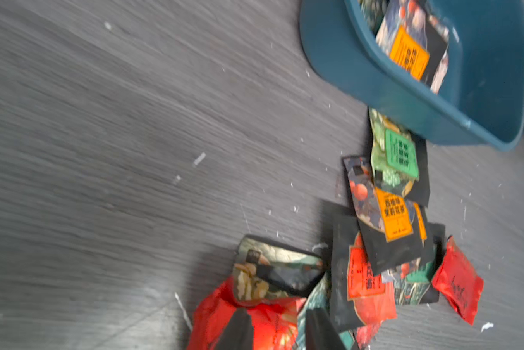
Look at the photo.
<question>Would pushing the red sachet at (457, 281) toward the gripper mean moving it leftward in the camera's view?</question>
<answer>yes</answer>
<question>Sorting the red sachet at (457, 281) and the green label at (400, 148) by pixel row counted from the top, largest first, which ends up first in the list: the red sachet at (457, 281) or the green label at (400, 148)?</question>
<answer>the red sachet</answer>
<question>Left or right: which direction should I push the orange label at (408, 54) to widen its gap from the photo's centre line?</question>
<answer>right</answer>
